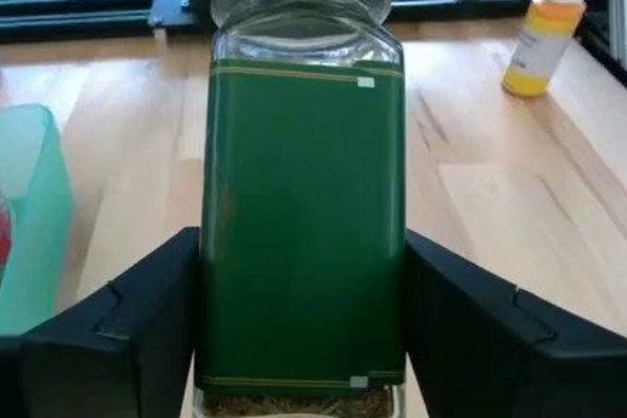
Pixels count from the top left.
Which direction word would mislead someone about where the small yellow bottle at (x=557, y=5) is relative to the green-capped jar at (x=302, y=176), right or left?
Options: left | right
left
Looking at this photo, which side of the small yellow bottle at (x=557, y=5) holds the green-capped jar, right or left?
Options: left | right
left
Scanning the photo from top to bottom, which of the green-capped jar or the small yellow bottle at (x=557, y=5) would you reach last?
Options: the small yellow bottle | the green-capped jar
the green-capped jar
